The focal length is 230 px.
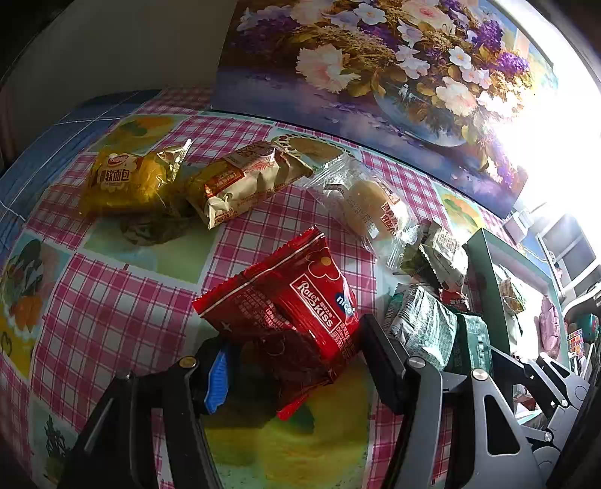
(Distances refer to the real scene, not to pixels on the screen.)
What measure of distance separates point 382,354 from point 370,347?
0.043 ft

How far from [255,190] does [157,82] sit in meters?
0.437

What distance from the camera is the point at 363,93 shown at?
252 mm

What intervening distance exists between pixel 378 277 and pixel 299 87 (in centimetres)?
26.8

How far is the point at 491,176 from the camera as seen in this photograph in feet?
0.957

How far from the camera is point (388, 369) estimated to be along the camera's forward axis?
7.6 cm

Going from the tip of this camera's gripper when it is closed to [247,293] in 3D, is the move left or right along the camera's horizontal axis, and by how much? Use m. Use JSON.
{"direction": "left", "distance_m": 0.022}

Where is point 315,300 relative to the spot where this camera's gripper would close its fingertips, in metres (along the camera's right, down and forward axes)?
(0.007, -0.017, -0.032)

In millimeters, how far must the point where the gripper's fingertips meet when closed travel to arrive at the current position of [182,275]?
82

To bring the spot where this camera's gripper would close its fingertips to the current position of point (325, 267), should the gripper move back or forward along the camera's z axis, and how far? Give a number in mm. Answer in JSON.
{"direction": "back", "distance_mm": 24}

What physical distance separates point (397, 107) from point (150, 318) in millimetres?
369

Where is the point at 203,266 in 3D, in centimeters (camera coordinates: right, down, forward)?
(-6.5, 0.5, 14.8)

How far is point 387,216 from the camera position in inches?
6.30

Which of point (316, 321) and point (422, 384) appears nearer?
point (422, 384)

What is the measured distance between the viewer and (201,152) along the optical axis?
0.212 m

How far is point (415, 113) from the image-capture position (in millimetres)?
258

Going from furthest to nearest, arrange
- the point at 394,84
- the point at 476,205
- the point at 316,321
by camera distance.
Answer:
the point at 476,205 > the point at 394,84 > the point at 316,321

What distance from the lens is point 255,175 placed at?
157 millimetres

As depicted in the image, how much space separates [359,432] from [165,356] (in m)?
0.125

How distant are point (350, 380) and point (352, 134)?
0.307 m

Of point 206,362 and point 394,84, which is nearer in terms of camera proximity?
point 206,362

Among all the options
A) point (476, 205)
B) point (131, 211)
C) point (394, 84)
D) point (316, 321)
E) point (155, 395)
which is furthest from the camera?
point (476, 205)

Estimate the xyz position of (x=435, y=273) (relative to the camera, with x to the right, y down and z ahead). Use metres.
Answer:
(0.122, 0.013, 0.182)

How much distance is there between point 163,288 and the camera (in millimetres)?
131

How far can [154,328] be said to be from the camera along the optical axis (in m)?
0.116

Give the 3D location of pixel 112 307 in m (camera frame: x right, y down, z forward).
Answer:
(-0.124, 0.032, 0.113)

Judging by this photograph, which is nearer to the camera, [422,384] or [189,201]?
[422,384]
